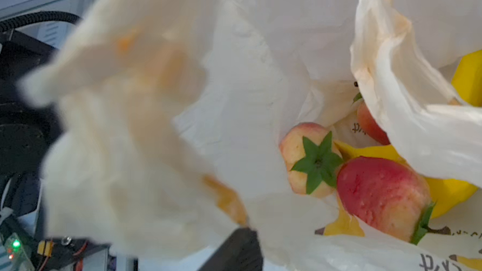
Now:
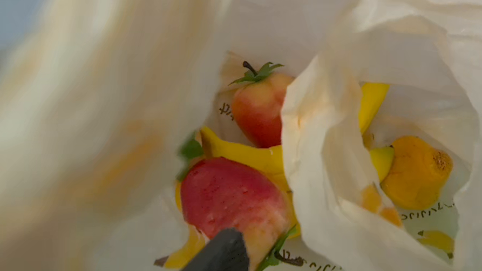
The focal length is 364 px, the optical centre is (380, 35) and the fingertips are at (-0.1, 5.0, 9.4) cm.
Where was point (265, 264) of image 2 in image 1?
[417, 236]
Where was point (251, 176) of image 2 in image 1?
[384, 164]
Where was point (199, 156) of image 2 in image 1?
[342, 163]
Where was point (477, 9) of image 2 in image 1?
out of view
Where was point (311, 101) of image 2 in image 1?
[370, 46]
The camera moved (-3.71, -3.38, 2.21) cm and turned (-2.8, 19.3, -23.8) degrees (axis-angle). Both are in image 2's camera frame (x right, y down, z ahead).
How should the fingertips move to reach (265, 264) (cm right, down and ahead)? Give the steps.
In image 1: (417, 236)
Lens distortion: small
Without the rotation = (417, 236) rotated by (2.8, -19.3, 23.8) degrees = (212, 197)
Disparity in y = 197 - 264 = -67 px
Pixels from centre = 197 - 35 = 162 px
Depth = (focal length * move down - pixels from centre * move ahead) / disparity = (364 * (-3.38) - 162 * 2.21) / (-67) = (-1230.32 - 358.02) / (-67) = -1588.34 / (-67) = 23.7 cm
Right of the camera ≈ -7.5 cm
Down from the camera ≈ 14.0 cm
Offset = (right, down, depth) - fingertips = (-7.5, 14.0, 23.7) - (-0.1, 5.0, 9.4) = (-7.4, 9.0, 14.3) cm
Between the fingers? no
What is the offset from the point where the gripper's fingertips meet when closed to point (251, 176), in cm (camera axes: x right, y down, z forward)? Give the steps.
In image 1: (384, 164)
Lens distortion: small
Without the rotation = (384, 164) rotated by (2.8, -19.3, 23.8) degrees = (208, 118)
Disparity in y = 118 - 176 = -58 px
Pixels from centre = 118 - 35 = 83 px
Depth = (focal length * move down - pixels from centre * move ahead) / disparity = (364 * (-3.38) - 83 * 2.21) / (-58) = (-1230.32 - 183.43) / (-58) = -1413.75 / (-58) = 24.4 cm
Right of the camera ≈ -8.6 cm
Down from the camera ≈ 8.8 cm
Offset = (right, down, depth) - fingertips = (-8.6, 8.8, 24.4) - (-0.1, 5.0, 9.4) = (-8.5, 3.8, 15.0) cm
Between the fingers? no
